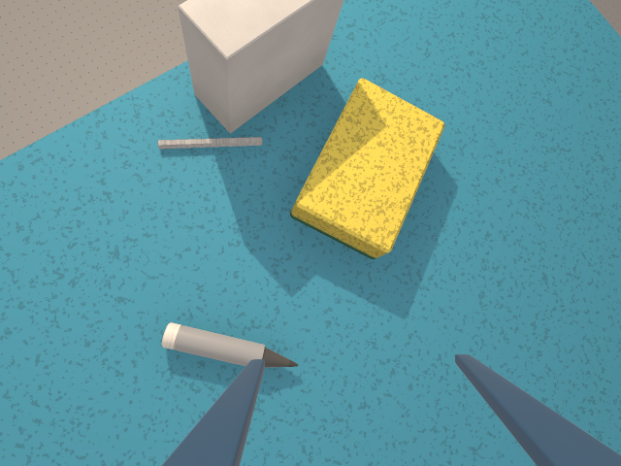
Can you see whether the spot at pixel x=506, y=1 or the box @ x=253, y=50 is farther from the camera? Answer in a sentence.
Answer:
That would be the spot at pixel x=506, y=1.
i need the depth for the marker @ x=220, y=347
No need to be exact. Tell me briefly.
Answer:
26 centimetres.
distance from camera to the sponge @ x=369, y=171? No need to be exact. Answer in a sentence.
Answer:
Its depth is about 28 centimetres.
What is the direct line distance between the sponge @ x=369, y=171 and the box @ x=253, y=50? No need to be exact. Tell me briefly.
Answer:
11 centimetres
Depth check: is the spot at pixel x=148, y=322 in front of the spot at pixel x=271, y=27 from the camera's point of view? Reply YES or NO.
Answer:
NO
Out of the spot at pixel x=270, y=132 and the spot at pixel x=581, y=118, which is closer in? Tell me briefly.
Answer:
Going with the spot at pixel x=270, y=132.
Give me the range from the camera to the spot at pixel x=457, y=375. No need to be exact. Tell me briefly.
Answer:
Depth: 29 centimetres.
